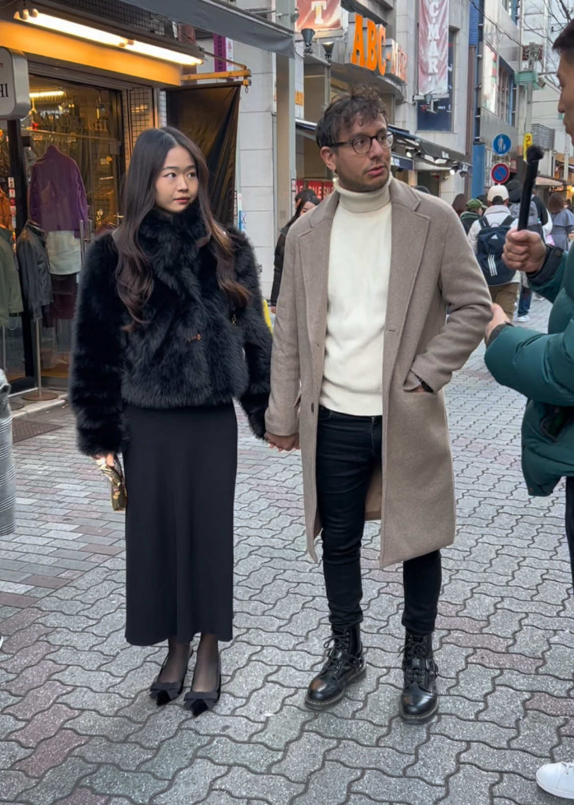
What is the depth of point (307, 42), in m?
12.875
